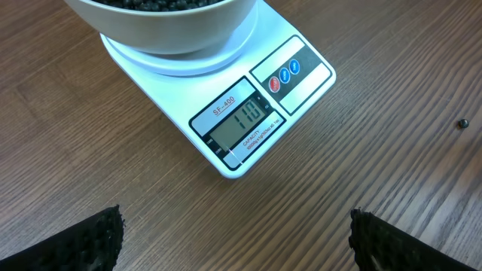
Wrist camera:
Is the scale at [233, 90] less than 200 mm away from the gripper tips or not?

yes

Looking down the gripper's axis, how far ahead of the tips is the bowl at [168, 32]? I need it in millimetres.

about 87 mm

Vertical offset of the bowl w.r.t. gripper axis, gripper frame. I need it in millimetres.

up by 64 mm

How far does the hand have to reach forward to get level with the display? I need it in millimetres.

about 129 mm

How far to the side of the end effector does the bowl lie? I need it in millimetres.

left by 44 mm

